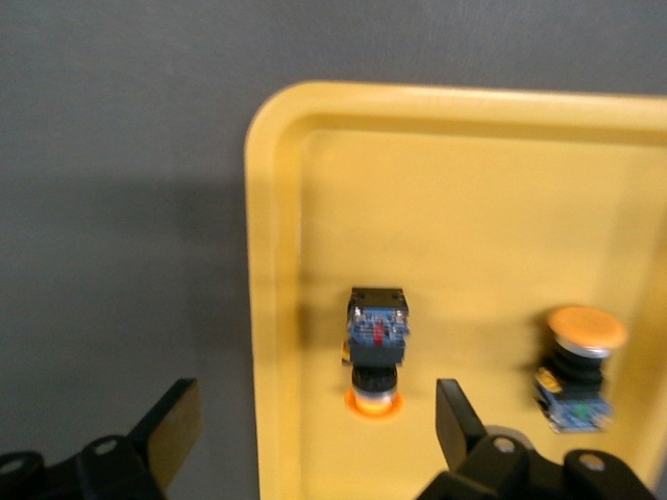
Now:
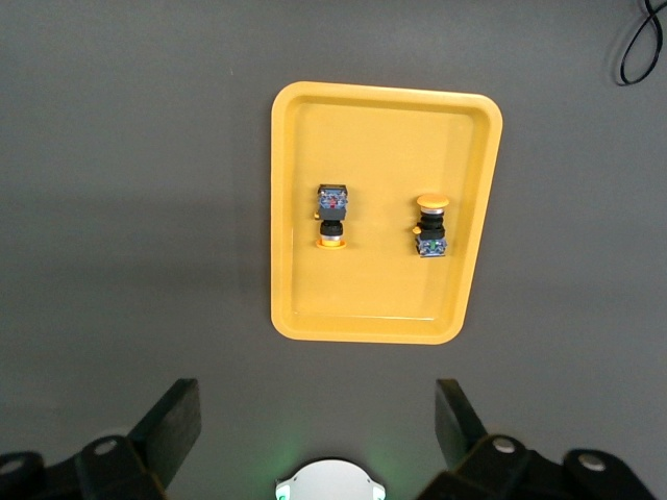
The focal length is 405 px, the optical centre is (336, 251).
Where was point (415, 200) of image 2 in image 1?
[543, 317]
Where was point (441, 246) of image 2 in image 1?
[599, 414]
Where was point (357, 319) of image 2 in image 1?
out of view
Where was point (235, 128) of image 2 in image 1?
[182, 181]
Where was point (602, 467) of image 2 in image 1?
on the gripper
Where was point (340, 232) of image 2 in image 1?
[392, 384]
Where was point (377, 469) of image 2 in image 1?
out of view
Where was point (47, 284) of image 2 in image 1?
out of view
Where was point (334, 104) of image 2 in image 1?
[382, 130]
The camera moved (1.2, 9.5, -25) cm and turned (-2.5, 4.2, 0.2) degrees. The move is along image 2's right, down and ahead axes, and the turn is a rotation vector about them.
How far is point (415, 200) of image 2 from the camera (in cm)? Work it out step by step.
Match in image 1: (543, 317)
Lens distortion: small
Without the rotation = (543, 317) rotated by (2.5, -4.2, -0.2) degrees = (506, 296)
Shift in y = 296 - 200 = 96 px
Pixels from centre = 296 - 251 = 45 px
Depth = (focal length * move down - pixels from centre * move ahead) / shift = (405 * 9.5 - 45 * (-25)) / 96 = (3847.5 - (-1125)) / 96 = 4972.5 / 96 = 51.8 cm
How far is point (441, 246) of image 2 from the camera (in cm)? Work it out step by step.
Match in image 1: (599, 414)
Lens distortion: small
Without the rotation = (599, 414) rotated by (2.5, -4.2, -0.2) degrees = (555, 387)
Shift in y = 387 - 246 = 141 px
Pixels from centre = 387 - 251 = 136 px
Depth = (focal length * move down - pixels from centre * move ahead) / shift = (405 * 9.5 - 136 * (-25)) / 141 = (3847.5 - (-3400)) / 141 = 7247.5 / 141 = 51.4 cm
